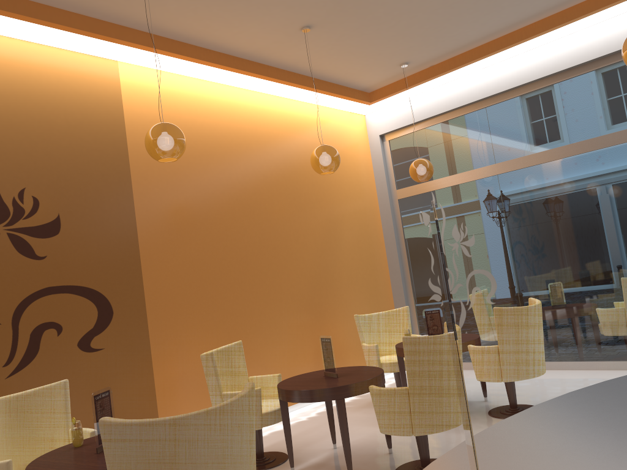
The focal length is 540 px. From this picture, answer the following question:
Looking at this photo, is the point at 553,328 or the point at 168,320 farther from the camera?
the point at 553,328

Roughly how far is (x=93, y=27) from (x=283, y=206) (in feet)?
9.46

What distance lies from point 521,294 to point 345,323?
226cm

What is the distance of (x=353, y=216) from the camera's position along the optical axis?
25.2ft

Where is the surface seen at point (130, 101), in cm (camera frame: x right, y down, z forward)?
(-180, -131, 536)

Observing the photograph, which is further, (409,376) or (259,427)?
(259,427)

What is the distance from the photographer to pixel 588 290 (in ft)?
20.7

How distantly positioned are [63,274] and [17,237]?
18.6 inches

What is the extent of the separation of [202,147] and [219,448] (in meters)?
4.12

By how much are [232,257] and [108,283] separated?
1.45 metres

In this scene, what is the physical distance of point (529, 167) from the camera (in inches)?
265

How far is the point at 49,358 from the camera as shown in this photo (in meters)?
4.42

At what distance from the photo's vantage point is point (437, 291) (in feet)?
25.1

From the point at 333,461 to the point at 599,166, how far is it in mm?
4430

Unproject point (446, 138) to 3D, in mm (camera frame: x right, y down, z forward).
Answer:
(1826, -1328, 7479)

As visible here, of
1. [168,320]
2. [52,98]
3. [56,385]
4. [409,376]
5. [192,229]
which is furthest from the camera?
[192,229]

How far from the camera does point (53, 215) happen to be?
15.2ft

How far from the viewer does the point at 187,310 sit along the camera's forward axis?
5.44 m

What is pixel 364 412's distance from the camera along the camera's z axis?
231 inches

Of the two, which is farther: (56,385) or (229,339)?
(229,339)

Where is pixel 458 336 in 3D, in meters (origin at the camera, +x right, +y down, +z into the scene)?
(1.02, 0.71, 3.80)

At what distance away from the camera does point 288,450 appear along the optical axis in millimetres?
4290

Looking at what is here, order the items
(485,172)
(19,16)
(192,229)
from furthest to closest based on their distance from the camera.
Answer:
(485,172)
(192,229)
(19,16)
